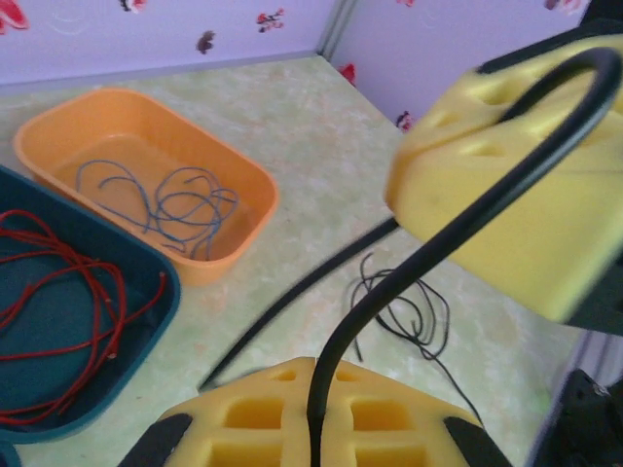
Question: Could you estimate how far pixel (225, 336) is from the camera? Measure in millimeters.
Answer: 384 mm

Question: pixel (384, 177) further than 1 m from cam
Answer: no

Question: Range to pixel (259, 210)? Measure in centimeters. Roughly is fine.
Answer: 46 cm

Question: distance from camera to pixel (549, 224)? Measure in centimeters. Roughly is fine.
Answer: 6 cm

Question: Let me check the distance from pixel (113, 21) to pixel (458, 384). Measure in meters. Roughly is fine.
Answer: 0.65 m

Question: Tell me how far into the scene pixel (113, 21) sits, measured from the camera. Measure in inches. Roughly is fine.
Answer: 20 in

